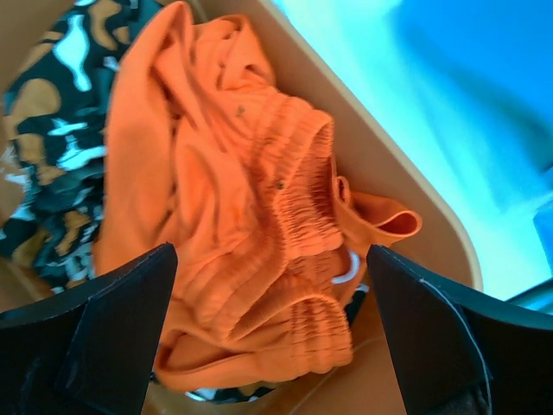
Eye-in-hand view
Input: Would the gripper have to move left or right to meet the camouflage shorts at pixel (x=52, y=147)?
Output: Left, as far as I can tell.
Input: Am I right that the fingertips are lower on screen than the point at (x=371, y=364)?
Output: No.
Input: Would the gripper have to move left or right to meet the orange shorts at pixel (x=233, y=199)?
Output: Left, as far as I can tell.
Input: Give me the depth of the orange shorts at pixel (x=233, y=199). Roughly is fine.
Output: About 0.23 m from the camera.
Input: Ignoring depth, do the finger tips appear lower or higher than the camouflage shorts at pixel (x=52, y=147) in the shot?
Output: In the shot, the finger tips appear lower than the camouflage shorts at pixel (x=52, y=147).
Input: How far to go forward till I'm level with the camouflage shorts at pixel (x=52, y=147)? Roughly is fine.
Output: Approximately 0.07 m.
